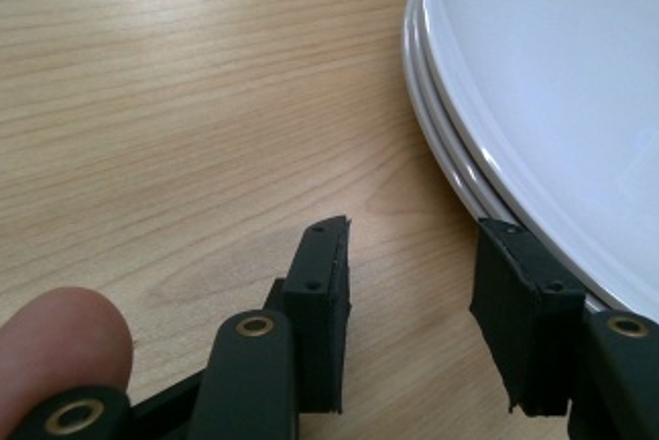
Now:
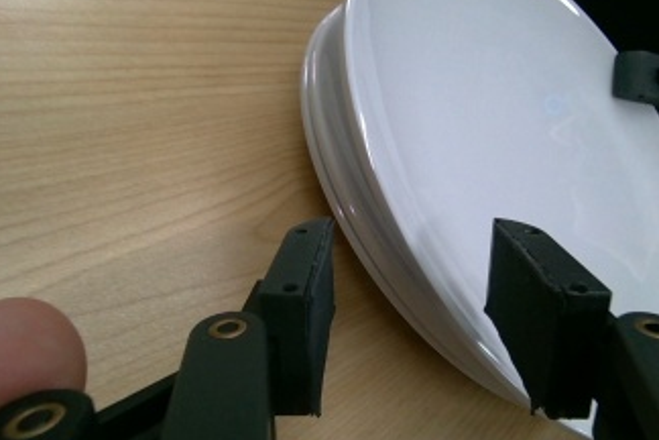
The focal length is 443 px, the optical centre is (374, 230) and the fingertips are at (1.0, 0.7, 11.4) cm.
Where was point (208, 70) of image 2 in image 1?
[310, 49]
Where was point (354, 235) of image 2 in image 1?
[472, 199]
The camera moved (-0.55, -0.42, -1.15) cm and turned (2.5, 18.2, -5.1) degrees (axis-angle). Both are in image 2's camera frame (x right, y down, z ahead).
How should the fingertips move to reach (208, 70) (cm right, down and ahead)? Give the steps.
Same point in image 1: (310, 49)
Lens distortion: small
Corrected for the turn = (310, 49) rotated by (-2.5, -18.2, 5.1) degrees = (175, 43)
Shift in x = 175 − 208 = -33 px
Pixels from centre = 175 − 374 = -199 px
Depth = (focal length × move right − pixels from centre × move ahead) ÷ shift = (443 × (-0.55) − (-199) × (-1.15)) ÷ (-33) = (-243.65 − 228.85) ÷ (-33) = -472.5 ÷ (-33) = 14.3 cm
Right of the camera = (x − centre x) × depth ÷ focal length = (208 − 374) × 14.3 ÷ 443 = -5.4 cm
Down from the camera = (y − centre y) × depth ÷ focal length = (70 − 230) × 14.3 ÷ 443 = -5.2 cm
From the fingertips = (right, down, depth) − fingertips = (-5.4, -5.2, 14.3) − (1.0, 0.7, 11.4) = (-6.4, -5.9, 2.9) cm
Between the fingers? no
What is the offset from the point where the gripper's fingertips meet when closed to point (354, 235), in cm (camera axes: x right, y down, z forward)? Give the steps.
Same point in image 1: (472, 199)
Lens distortion: small
Corrected for the turn = (472, 199) rotated by (-2.5, -18.2, 5.1) degrees = (331, 221)
Shift in x = 331 − 354 = -23 px
Pixels from centre = 331 − 374 = -43 px
Depth = (focal length × move right − pixels from centre × move ahead) ÷ shift = (443 × (-0.55) − (-43) × (-1.15)) ÷ (-23) = (-243.65 − 49.45) ÷ (-23) = -293.1 ÷ (-23) = 12.7 cm
Right of the camera = (x − centre x) × depth ÷ focal length = (354 − 374) × 12.7 ÷ 443 = -0.6 cm
Down from the camera = (y − centre y) × depth ÷ focal length = (235 − 230) × 12.7 ÷ 443 = 0.1 cm
From the fingertips = (right, down, depth) − fingertips = (-0.6, 0.1, 12.7) − (1.0, 0.7, 11.4) = (-1.6, -0.6, 1.3) cm
Between the fingers? maybe
